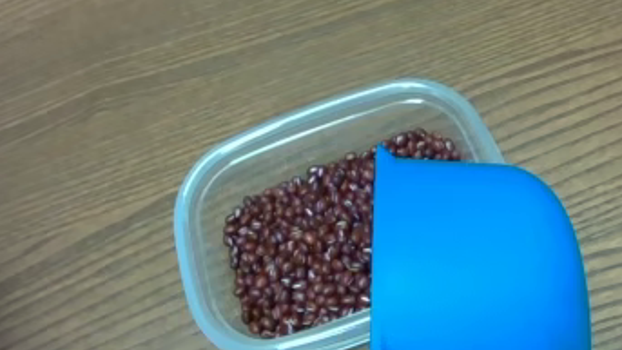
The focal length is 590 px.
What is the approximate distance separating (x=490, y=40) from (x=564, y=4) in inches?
2.19

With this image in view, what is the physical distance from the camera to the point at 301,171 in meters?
0.327

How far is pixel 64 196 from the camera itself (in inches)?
16.04

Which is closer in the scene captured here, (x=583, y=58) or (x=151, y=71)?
(x=583, y=58)

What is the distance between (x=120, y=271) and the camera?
373 millimetres

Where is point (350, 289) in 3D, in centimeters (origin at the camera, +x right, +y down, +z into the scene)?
(2.0, 5.4, 27.9)

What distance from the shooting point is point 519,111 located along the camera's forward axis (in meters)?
0.348

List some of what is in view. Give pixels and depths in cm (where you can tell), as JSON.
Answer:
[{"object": "beans", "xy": [298, 249], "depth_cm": 30.0}, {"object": "scoop", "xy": [477, 314]}, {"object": "clear tub", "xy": [207, 214]}]

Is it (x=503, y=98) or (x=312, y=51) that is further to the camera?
(x=312, y=51)

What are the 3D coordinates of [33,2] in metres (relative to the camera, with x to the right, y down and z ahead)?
(-0.213, -0.134, 0.493)

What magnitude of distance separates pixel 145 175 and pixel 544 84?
26.1 cm

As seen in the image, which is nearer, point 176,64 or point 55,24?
point 176,64

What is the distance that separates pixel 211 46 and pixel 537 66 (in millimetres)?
224

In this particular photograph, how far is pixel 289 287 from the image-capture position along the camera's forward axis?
0.293 m

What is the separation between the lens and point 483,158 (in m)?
0.269

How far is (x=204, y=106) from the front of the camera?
0.410m

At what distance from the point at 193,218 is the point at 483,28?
8.82 inches

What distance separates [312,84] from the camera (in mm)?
395
